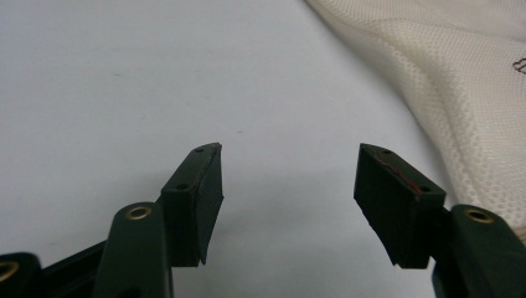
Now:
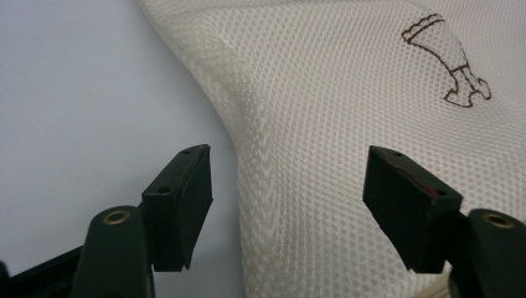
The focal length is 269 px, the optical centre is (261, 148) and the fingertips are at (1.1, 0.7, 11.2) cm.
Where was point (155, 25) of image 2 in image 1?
[344, 24]
